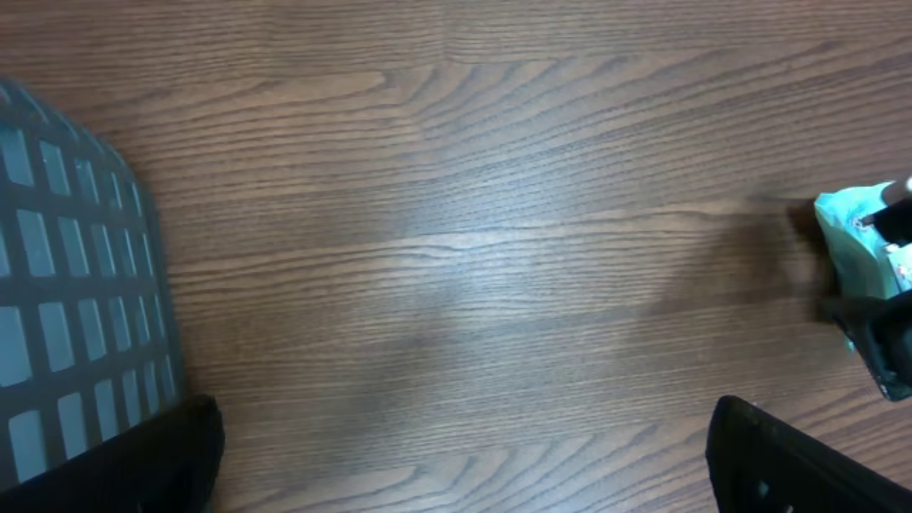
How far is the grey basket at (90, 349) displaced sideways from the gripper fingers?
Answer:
Estimate: 6.4 in left.
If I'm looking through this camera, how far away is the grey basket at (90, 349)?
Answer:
Somewhere near 8.0 in.
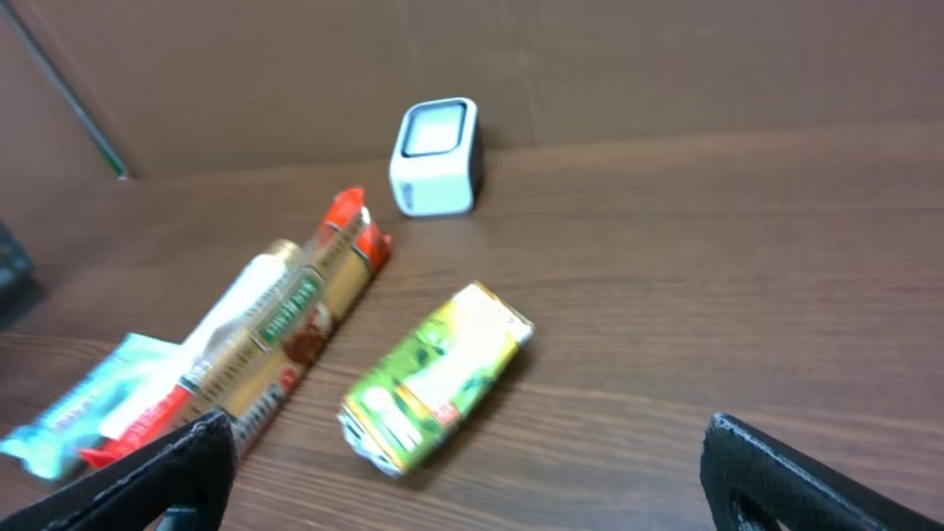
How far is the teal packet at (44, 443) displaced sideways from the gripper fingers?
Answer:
Estimate: 12.3 in left.
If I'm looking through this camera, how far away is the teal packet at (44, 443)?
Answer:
Somewhere near 13.8 in.
